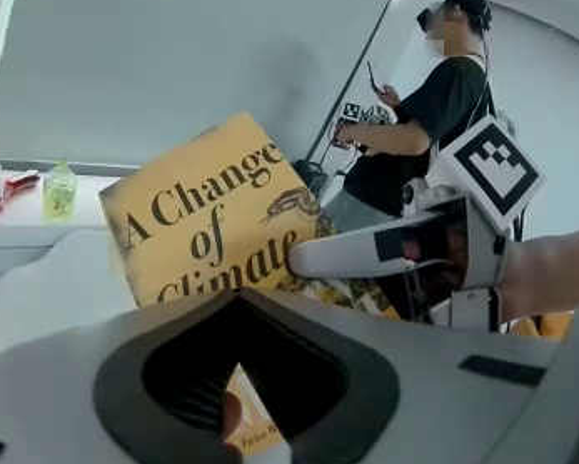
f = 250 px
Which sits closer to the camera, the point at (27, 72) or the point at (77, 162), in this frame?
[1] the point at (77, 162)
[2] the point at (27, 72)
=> 2
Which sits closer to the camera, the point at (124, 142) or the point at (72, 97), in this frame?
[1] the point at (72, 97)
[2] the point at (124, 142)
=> 1
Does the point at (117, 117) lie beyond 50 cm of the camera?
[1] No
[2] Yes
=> 2
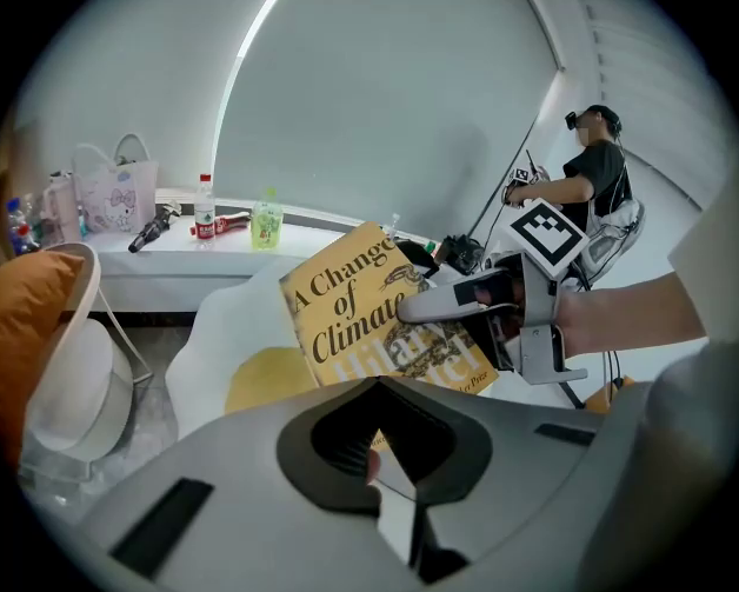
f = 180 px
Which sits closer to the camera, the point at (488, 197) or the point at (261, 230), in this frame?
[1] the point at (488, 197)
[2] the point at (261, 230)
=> 2
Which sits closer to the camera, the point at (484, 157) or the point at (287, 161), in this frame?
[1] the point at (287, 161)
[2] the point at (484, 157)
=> 1
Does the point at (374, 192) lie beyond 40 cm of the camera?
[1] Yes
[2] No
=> 1
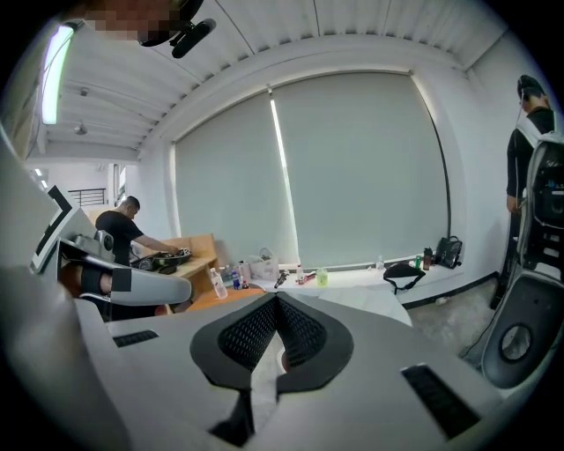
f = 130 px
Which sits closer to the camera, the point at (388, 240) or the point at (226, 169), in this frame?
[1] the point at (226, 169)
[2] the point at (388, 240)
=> 2
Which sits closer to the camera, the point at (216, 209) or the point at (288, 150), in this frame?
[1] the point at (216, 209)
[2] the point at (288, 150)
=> 2
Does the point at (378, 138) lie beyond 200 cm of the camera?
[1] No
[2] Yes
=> 1
